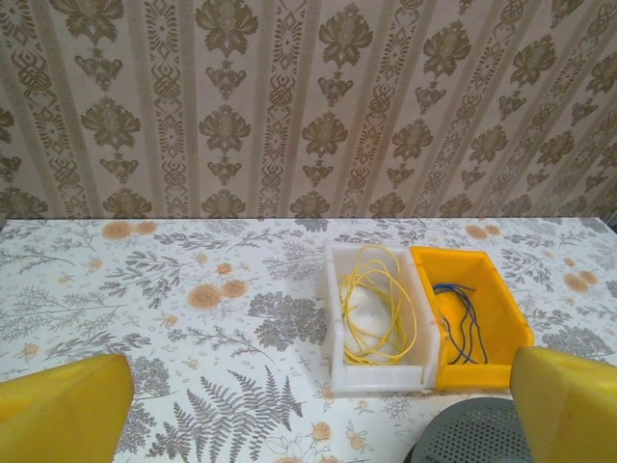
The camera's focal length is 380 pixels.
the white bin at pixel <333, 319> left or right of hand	right
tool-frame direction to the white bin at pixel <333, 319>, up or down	down
